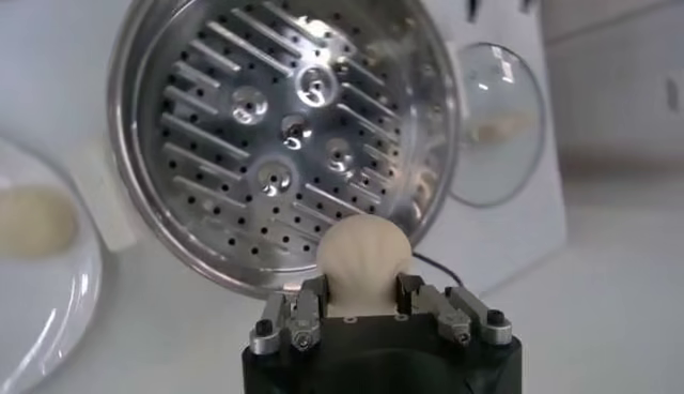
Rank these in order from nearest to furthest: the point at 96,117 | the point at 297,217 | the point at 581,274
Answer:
the point at 297,217 → the point at 96,117 → the point at 581,274

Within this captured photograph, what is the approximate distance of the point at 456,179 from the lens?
612 mm

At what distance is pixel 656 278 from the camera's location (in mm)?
568

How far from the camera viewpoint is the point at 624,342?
471mm

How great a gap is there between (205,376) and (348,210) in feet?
1.11

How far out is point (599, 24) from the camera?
2.664 feet

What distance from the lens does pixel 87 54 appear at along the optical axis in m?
0.40

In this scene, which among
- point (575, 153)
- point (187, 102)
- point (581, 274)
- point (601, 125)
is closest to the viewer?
point (187, 102)

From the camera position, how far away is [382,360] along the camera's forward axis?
0.433 ft

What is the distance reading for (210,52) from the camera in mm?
315

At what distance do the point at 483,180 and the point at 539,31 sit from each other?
0.30 metres

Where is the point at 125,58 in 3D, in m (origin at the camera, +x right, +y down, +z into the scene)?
(-0.152, -0.100, 0.241)

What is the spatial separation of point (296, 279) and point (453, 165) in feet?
0.63

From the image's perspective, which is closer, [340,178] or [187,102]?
[187,102]

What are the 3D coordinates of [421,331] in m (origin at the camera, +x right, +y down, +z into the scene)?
(0.033, 0.055, 0.152)

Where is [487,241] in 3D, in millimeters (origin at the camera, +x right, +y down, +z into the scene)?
(270, 71, 663)

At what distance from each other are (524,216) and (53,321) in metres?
0.76

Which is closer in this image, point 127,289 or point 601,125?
point 127,289

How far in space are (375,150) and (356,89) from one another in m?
0.07

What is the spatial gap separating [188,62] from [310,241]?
203mm

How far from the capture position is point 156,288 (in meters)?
0.46

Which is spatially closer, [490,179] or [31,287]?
[31,287]

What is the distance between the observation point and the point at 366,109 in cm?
38.0
